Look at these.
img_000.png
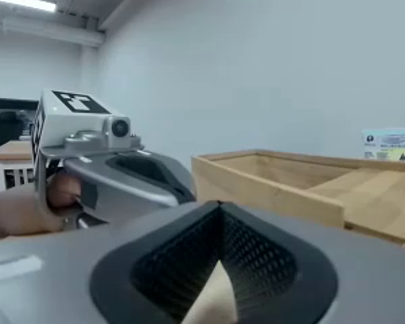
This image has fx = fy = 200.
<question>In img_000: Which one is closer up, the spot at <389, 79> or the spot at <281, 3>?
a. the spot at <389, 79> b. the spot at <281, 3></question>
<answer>a</answer>
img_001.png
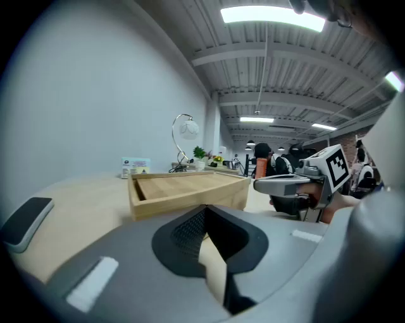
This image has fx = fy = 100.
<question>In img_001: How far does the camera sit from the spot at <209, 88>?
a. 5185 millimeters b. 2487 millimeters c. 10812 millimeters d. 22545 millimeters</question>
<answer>b</answer>
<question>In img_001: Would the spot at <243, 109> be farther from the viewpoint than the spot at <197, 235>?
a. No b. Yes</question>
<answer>b</answer>
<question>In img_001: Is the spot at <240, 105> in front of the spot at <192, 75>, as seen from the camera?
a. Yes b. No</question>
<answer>b</answer>
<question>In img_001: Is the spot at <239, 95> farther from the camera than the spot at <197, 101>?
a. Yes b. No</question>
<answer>a</answer>
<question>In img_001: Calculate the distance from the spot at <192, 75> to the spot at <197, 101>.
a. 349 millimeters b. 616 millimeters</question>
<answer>b</answer>
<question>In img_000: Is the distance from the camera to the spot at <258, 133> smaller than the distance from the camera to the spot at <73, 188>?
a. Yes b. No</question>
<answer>b</answer>
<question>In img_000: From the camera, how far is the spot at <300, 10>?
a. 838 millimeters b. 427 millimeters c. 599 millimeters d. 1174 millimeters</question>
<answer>a</answer>
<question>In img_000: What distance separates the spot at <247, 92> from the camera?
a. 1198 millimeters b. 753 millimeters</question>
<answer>a</answer>
